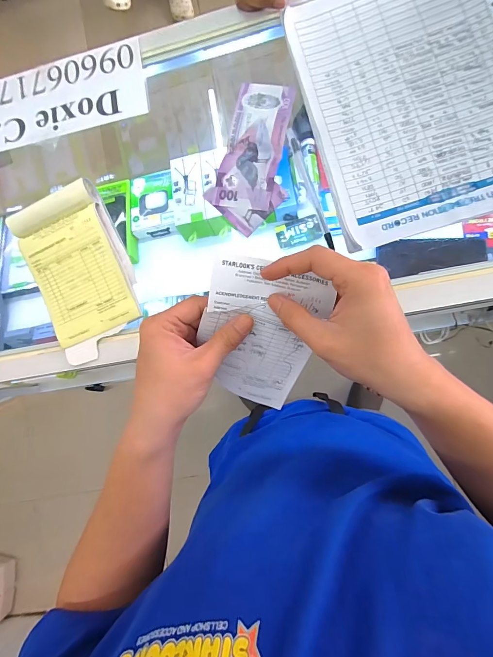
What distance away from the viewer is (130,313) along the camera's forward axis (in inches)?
15.86

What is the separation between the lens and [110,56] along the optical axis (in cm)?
43.7

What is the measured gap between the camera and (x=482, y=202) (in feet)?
1.120

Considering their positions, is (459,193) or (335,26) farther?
(335,26)

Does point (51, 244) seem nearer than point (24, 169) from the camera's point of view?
Yes

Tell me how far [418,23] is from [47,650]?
0.682 m

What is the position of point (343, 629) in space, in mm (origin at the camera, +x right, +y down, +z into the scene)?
(50, 155, 176)

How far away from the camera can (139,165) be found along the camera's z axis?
71.1 cm

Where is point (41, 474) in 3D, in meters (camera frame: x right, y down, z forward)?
(-1.009, 0.718, 1.685)

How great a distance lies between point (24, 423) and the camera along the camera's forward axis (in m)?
1.634

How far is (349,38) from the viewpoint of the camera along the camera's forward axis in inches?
15.09

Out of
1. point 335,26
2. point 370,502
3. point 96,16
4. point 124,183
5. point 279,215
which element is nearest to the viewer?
point 370,502

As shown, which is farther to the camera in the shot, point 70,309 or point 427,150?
point 70,309

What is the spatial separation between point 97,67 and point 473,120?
0.451m

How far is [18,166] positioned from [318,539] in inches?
37.52

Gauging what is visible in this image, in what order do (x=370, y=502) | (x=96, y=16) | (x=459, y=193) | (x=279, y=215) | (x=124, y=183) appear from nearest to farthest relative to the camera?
(x=370, y=502)
(x=459, y=193)
(x=279, y=215)
(x=124, y=183)
(x=96, y=16)

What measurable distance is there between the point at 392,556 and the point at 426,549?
21 millimetres

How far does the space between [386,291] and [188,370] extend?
161 millimetres

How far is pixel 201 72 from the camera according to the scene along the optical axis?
0.657 meters

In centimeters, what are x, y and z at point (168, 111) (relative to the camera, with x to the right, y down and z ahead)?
(-15.4, -42.8, 67.6)

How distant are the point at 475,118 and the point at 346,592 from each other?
0.438 m

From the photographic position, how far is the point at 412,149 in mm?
359

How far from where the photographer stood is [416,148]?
0.358m
